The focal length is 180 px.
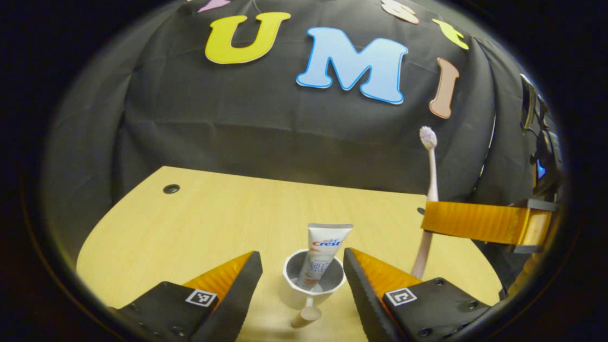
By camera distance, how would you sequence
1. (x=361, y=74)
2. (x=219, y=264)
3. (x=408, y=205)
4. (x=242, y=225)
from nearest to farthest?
1. (x=219, y=264)
2. (x=242, y=225)
3. (x=361, y=74)
4. (x=408, y=205)

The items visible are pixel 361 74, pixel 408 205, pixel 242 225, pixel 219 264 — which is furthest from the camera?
pixel 408 205

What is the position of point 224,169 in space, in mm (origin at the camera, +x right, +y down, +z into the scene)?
(-291, -9, 595)

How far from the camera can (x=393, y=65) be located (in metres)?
0.478

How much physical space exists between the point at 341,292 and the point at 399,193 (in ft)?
1.928

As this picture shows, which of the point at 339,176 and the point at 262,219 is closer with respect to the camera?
the point at 262,219

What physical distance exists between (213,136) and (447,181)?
0.946 metres

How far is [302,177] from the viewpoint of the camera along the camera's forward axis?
0.641m

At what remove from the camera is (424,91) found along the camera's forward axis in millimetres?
497

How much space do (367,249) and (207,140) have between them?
0.623 m

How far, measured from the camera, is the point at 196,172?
0.537 m

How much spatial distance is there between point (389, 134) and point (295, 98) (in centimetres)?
38.2

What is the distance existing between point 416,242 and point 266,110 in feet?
2.128

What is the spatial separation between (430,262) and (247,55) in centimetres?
87.2

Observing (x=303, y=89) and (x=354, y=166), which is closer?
(x=303, y=89)

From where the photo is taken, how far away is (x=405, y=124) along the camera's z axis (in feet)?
1.904

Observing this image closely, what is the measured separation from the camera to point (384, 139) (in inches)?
24.13

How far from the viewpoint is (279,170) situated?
621 mm

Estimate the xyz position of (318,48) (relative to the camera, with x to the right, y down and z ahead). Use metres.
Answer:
(0.048, -0.469, 0.447)

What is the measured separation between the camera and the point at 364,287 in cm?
7.6

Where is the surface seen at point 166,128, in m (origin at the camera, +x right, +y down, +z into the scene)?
(-0.518, -0.191, 0.489)

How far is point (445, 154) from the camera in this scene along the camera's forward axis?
1.790 feet

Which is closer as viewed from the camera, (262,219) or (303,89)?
(262,219)
